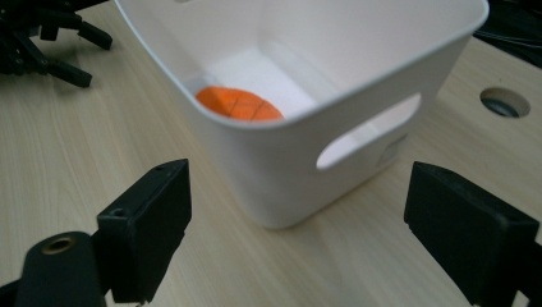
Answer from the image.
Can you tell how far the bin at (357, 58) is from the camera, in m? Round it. 0.29 m, roughly.
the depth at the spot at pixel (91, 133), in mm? The depth is 319 mm.
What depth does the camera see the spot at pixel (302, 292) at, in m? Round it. That's 0.21 m.
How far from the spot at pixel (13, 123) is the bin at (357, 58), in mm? I'd say 410 mm.
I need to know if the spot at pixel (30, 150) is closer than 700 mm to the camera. Yes
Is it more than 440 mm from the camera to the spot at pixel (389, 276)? No
